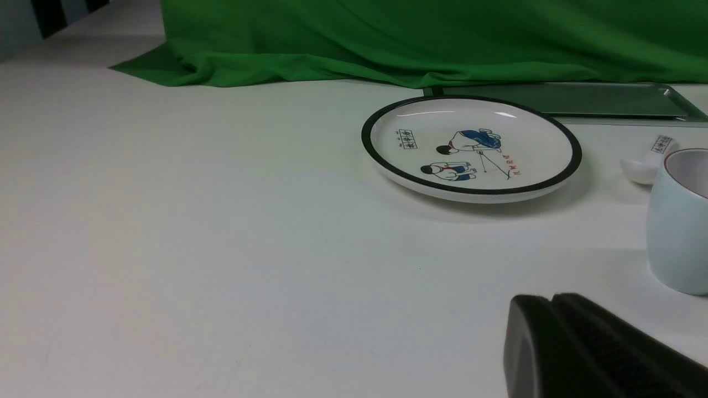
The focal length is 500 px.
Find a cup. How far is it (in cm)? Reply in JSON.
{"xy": [677, 220], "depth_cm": 30.0}
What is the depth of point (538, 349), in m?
0.096
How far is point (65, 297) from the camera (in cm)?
31.4
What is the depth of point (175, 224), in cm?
37.6
